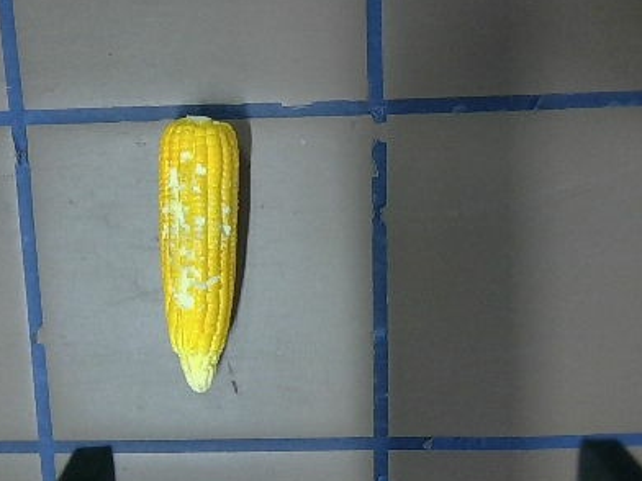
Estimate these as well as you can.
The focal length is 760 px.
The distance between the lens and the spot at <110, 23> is 47.5 cm.
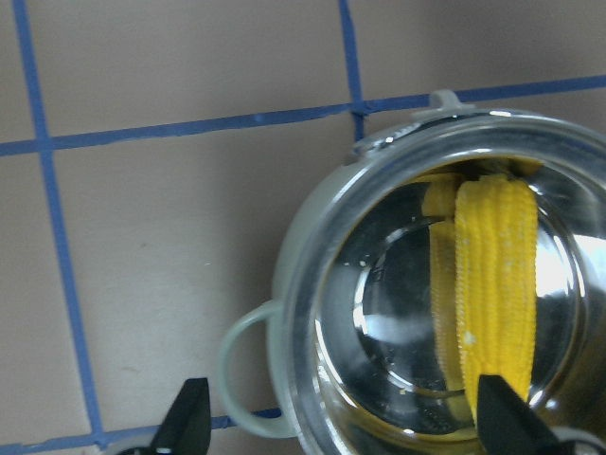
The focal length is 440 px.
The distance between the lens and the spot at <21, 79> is 33.2 cm.
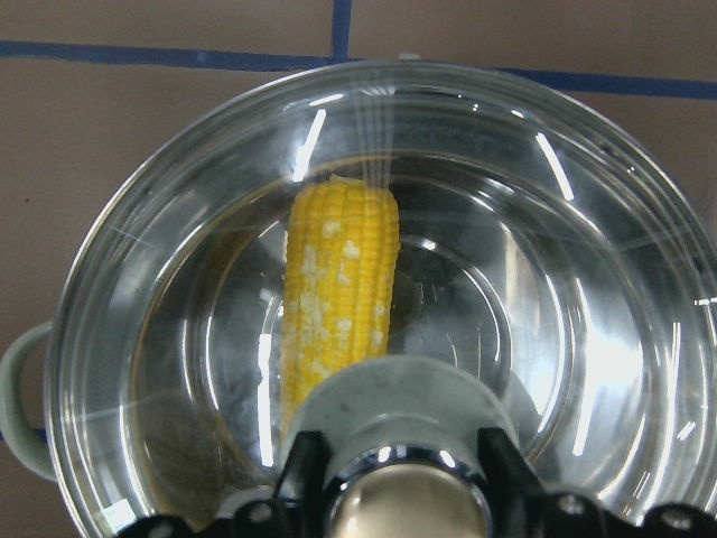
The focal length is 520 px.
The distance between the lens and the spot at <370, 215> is 21.7 cm.
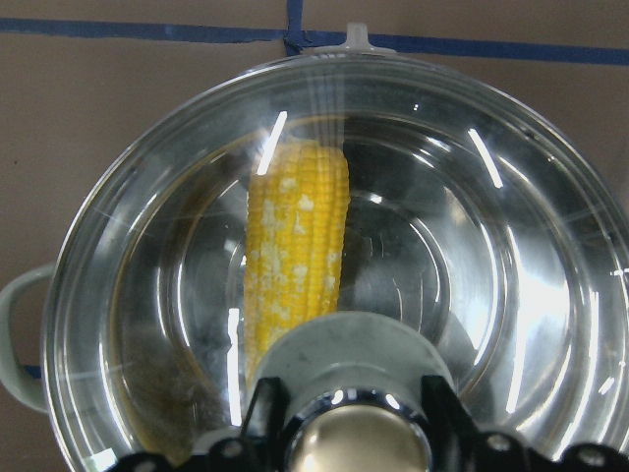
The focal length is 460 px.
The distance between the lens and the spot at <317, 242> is 21.6 cm.
